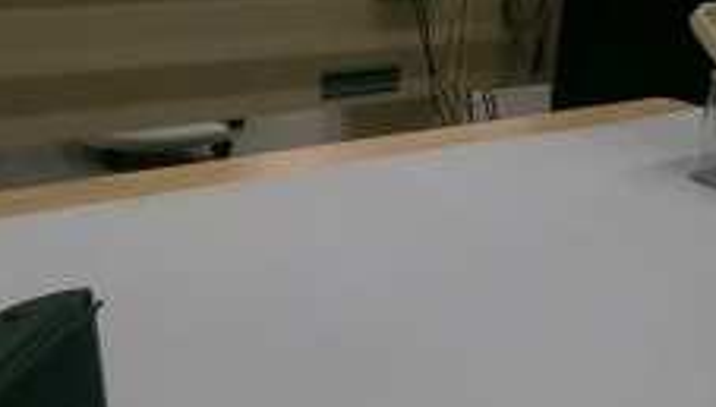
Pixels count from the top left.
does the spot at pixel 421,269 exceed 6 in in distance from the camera yes
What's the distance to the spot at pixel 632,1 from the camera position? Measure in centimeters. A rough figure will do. 138 cm
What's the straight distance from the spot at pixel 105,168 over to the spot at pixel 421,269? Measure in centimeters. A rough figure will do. 188 cm
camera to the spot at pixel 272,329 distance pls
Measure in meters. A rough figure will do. 0.30 m
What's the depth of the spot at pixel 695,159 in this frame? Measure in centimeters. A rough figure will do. 48 cm
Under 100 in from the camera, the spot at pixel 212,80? yes
